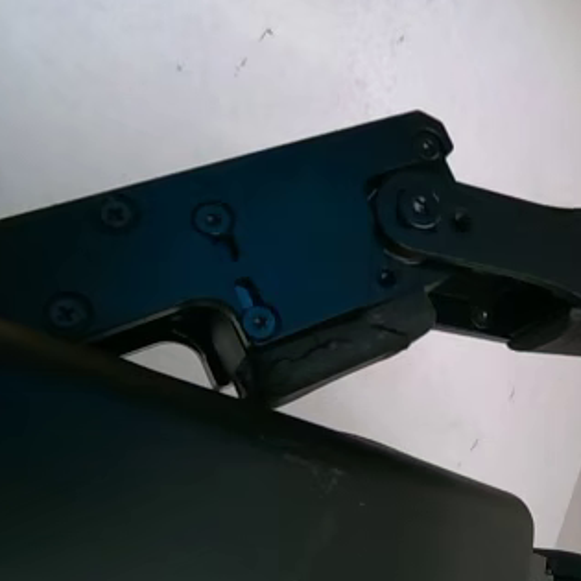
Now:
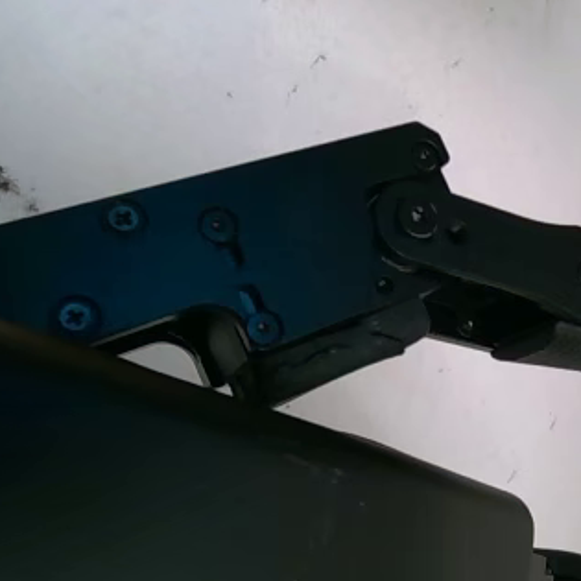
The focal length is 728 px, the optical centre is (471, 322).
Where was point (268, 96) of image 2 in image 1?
[217, 70]
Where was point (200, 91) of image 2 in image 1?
[149, 64]
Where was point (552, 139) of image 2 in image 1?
[499, 114]
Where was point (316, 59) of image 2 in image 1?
[263, 34]
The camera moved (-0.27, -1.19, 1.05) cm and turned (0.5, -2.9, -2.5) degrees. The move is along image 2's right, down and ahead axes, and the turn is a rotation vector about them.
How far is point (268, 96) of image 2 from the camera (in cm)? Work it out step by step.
In image 1: (217, 70)
Lens distortion: small
Without the rotation = (217, 70) rotated by (-0.5, 2.9, 2.5) degrees = (269, 71)
Disparity in y = 71 - 96 = -25 px
Pixels from centre = 71 - 322 = -251 px
Depth = (focal length * move down - pixels from centre * move ahead) / disparity = (728 * (-1.19) - (-251) * 1.05) / (-25) = (-866.32 - (-263.55)) / (-25) = -602.77 / (-25) = 24.1 cm
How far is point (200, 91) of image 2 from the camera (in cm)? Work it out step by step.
In image 1: (149, 64)
Lens distortion: small
Without the rotation = (149, 64) rotated by (-0.5, 2.9, 2.5) degrees = (204, 64)
Disparity in y = 64 - 91 = -27 px
Pixels from centre = 64 - 322 = -258 px
Depth = (focal length * move down - pixels from centre * move ahead) / disparity = (728 * (-1.19) - (-258) * 1.05) / (-27) = (-866.32 - (-270.9)) / (-27) = -595.42 / (-27) = 22.1 cm
